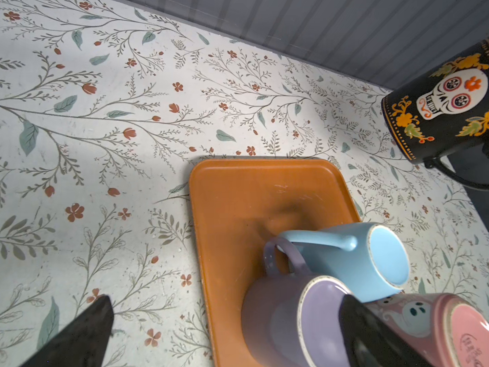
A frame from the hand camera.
Question: If this picture were rotated 180 degrees, would the black mug at (468, 104) end up to the right or left of the blue mug at (357, 253)?
Answer: left

Question: Is the black mug at (468, 104) in the direction the gripper goes when it moves left in the camera image?
Answer: no

Question: If the blue mug at (357, 253) swapped spots with whatever lies at the centre of the frame, would the centre item head right or left?
Answer: right

